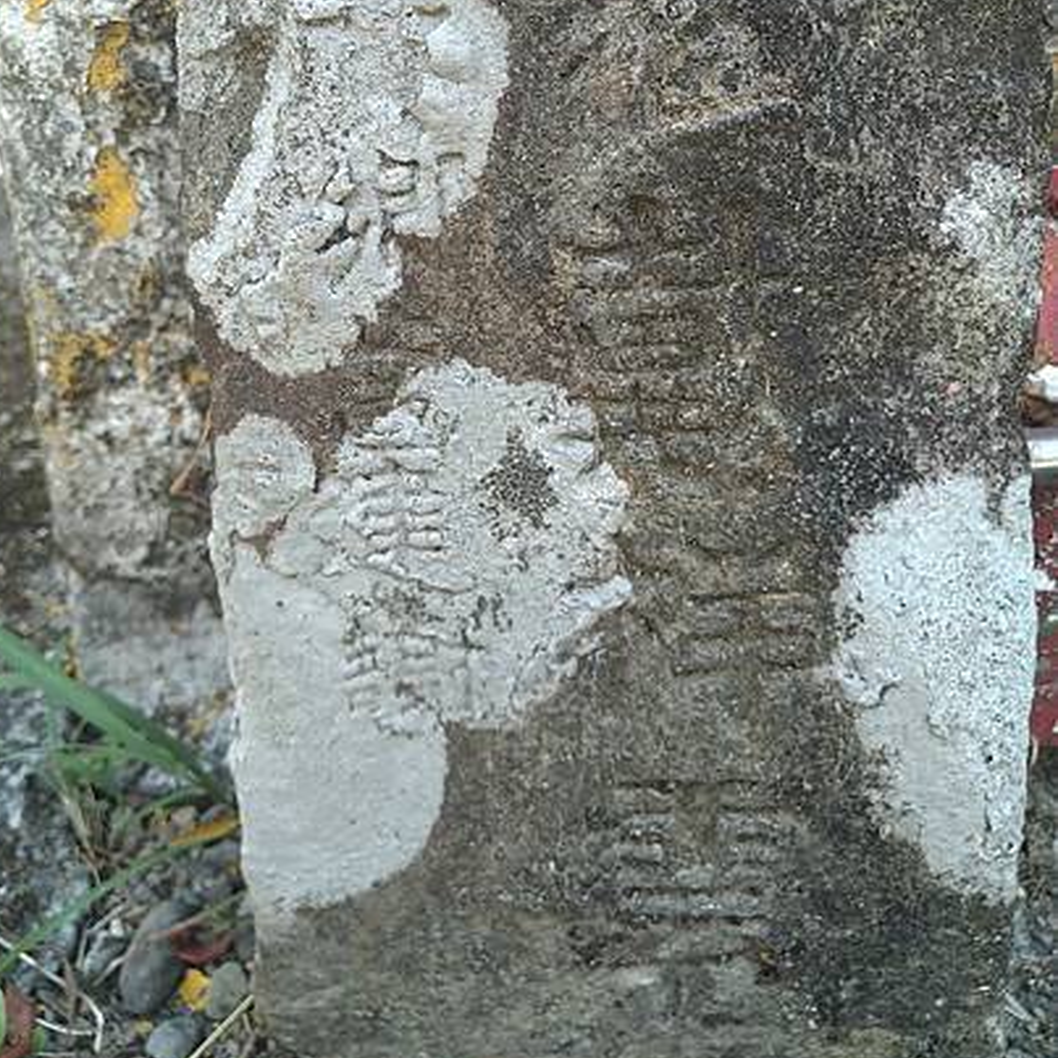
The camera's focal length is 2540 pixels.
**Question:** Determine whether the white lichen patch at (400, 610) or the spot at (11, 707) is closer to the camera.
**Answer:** the white lichen patch at (400, 610)

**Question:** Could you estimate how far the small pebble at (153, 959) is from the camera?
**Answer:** 95.4 centimeters

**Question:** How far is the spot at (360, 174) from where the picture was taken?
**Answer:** 80.9 centimeters

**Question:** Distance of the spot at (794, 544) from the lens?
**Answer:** 83.0 centimeters

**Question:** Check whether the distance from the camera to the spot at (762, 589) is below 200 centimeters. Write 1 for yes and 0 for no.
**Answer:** 1

